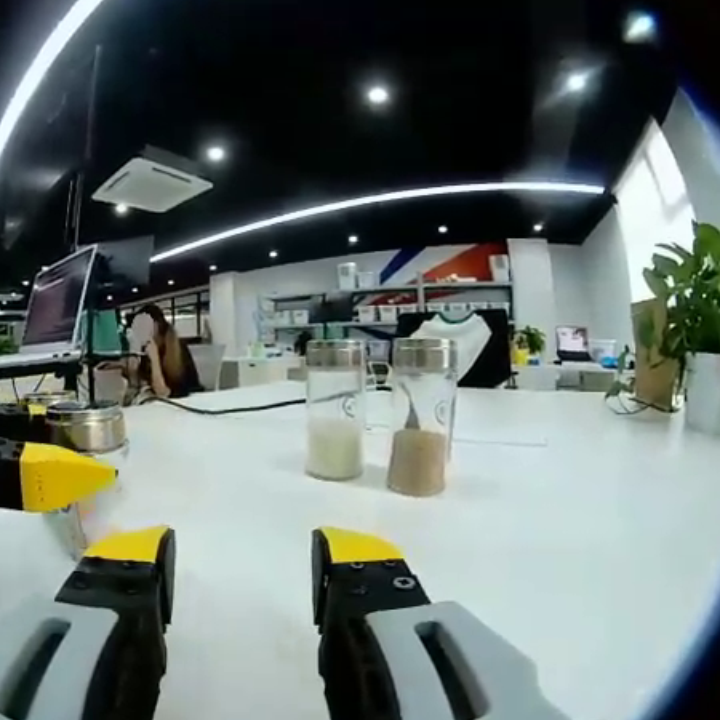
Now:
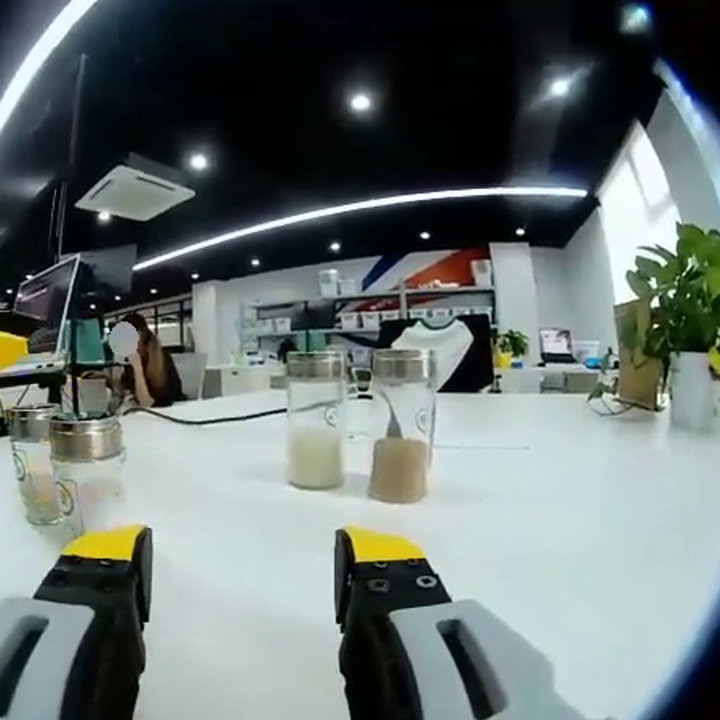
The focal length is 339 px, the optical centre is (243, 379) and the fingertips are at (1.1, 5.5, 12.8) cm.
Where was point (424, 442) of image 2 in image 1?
[443, 434]
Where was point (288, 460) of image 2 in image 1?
[307, 450]
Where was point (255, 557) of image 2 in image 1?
[272, 548]
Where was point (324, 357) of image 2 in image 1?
[343, 346]
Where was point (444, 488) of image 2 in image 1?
[461, 482]
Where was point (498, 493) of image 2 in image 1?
[515, 488]
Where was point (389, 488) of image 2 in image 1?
[407, 481]
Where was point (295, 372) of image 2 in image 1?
[314, 360]
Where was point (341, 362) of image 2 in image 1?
[361, 352]
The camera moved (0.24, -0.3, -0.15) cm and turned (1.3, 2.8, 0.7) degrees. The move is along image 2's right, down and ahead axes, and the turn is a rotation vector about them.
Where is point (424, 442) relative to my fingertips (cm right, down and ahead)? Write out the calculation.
Match in image 1: (443, 434)
Lens distortion: too large to triangulate
Depth ≈ 23.6 cm
Right of the camera ≈ 14.3 cm
Down from the camera ≈ 5.0 cm
Offset = (right, down, depth) − fingertips = (14.3, 5.0, 23.6) − (1.1, 5.5, 12.8) = (13.2, -0.5, 10.8) cm
Between the fingers? no
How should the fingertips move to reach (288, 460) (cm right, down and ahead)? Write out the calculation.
Match in image 1: (307, 450)
Lens distortion: small
With the camera's turn undone = (307, 450) rotated by (-1.3, -2.8, -0.7) degrees = (291, 457)
Disparity in x = 291 − 288 = 3 px, too small to triangulate
Depth ≈ 30.7 cm
Right of the camera ≈ 4.2 cm
Down from the camera ≈ 7.5 cm
Offset = (right, down, depth) − fingertips = (4.2, 7.5, 30.7) − (1.1, 5.5, 12.8) = (3.1, 2.0, 17.9) cm
Between the fingers? no
